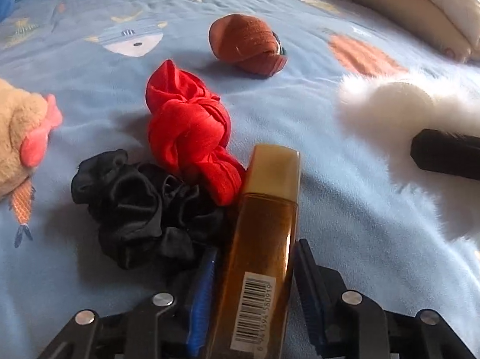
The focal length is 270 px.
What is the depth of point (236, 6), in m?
0.42
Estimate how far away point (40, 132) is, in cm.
11.9
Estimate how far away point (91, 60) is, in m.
0.23
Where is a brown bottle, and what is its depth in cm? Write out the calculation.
Pixel: (256, 267)
Edge pixels: (224, 262), (292, 273)
Apparent span = sqrt((292 - 224)^2 + (273 - 262)^2) = 69 px
Physical span ≈ 2.7 cm
Distance = focal length * physical span / apparent span = 270 * 2.7 / 69 = 10.6 cm
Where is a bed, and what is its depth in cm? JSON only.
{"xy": [407, 206], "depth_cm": 16.6}
